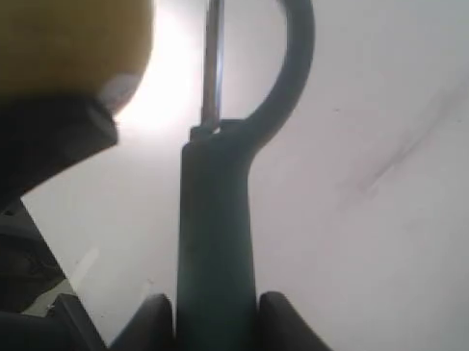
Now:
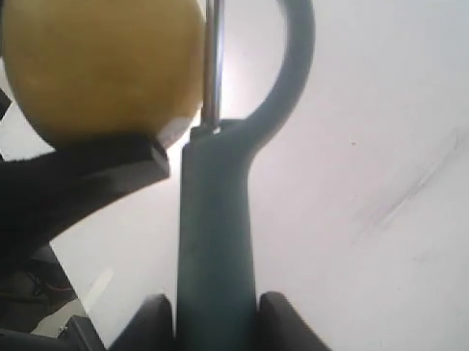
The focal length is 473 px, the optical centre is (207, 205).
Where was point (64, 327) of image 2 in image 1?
[51, 306]
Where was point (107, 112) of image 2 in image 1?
[35, 69]
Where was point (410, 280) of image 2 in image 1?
[395, 249]
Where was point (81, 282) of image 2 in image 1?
[68, 260]
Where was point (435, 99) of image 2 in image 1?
[423, 60]
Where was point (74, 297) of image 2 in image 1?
[63, 275]
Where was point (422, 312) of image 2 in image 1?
[407, 282]
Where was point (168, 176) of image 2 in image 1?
[115, 143]
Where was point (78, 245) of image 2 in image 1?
[64, 223]
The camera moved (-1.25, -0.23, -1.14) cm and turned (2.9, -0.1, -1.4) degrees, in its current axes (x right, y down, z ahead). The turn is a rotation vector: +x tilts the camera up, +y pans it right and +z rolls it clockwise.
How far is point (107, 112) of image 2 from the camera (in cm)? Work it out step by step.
Match in image 1: (35, 69)
Lens distortion: small
Corrected for the turn = (35, 69) rotated by (-2.9, 0.1, 1.4) degrees = (41, 91)
Disparity in x = 41 − 107 = -66 px
Pixels from centre = 41 − 207 = -166 px
Depth = (focal length × move right − pixels from centre × move ahead) / disparity = (473 × (-1.25) − (-166) × (-1.14)) / (-66) = (-591.25 − 189.24) / (-66) = -780.49 / (-66) = 11.8 cm
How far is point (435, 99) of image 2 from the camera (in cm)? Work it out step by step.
Match in image 1: (423, 60)
Lens distortion: small
Corrected for the turn = (423, 60) rotated by (-2.9, 0.1, 1.4) degrees = (424, 91)
Disparity in x = 424 − 435 = -11 px
Pixels from centre = 424 − 207 = 217 px
Depth = (focal length × move right − pixels from centre × move ahead) / disparity = (473 × (-1.25) − 217 × (-1.14)) / (-11) = (-591.25 − (-247.38)) / (-11) = -343.87 / (-11) = 31.3 cm
